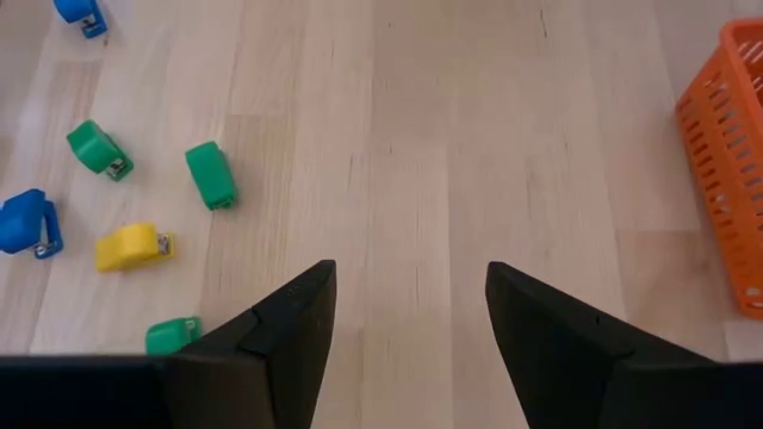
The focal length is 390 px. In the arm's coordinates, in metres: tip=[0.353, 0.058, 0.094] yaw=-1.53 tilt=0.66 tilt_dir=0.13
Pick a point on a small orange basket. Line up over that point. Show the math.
Small orange basket: pixel (719, 113)
Where the gripper would land: (412, 304)
Offset right in the picture ≈ 0.159 m
Offset up in the picture ≈ 0.093 m
Picture right, in the arm's axes = (cos(yaw), sin(yaw)) = (cos(-1.53), sin(-1.53)) = (0.041, -0.999)
Picture up, in the arm's axes = (-sin(yaw), cos(yaw)) = (0.999, 0.041)
Move = offset right * picture right + offset up * picture up = 0.159 * (0.041, -0.999) + 0.093 * (0.999, 0.041) = (0.099, -0.155) m
Goal = tip + move = (0.353, 0.058) + (0.099, -0.155) = (0.452, -0.097) m
Length of the move = sqrt(0.099^2 + (-0.155)^2) = 0.184 m
Already lined up (within 0.02 m)? 0.184 >= 0.02, so no
